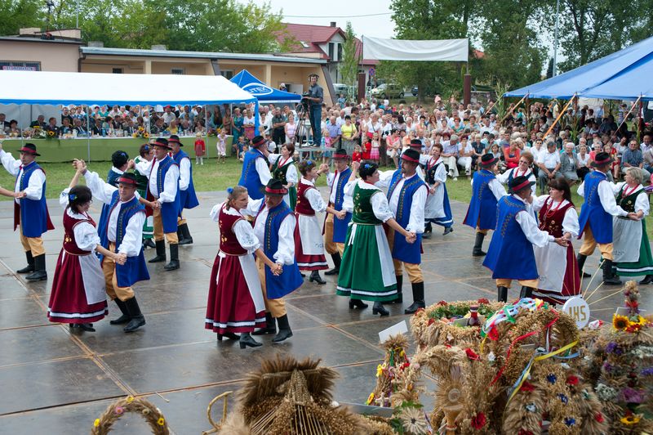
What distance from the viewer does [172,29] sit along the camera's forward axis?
46938 mm

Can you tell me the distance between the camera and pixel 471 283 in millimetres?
9609

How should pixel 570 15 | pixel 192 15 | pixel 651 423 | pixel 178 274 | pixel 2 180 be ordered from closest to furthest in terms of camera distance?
pixel 651 423 → pixel 178 274 → pixel 2 180 → pixel 570 15 → pixel 192 15

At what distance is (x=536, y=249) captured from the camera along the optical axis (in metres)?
8.12

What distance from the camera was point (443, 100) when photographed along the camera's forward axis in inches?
1286

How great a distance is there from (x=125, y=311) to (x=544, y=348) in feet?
15.1

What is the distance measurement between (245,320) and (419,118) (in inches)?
653

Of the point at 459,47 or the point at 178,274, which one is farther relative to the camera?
the point at 459,47

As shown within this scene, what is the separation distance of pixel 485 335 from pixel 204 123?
21699 mm

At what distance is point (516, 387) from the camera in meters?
4.09

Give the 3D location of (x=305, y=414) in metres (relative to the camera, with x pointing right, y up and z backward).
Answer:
(-0.08, -0.72, -2.79)

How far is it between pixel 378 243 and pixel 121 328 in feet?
8.97

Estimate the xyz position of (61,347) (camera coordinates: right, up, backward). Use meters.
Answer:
(-2.42, -1.18, -6.93)

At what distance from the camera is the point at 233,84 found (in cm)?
2066

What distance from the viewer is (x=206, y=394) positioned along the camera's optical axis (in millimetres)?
5879

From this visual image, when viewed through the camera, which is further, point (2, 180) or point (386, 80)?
point (386, 80)

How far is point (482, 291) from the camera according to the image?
9188 mm

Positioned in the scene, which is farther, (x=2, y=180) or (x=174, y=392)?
(x=2, y=180)

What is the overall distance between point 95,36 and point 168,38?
14.6 ft

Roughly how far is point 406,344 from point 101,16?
146ft

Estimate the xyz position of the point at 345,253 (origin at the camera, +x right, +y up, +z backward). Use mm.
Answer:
(205, -379, -8109)

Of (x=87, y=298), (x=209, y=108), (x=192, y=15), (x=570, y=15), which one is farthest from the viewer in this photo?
(x=192, y=15)

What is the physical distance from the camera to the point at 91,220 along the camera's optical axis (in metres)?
7.12
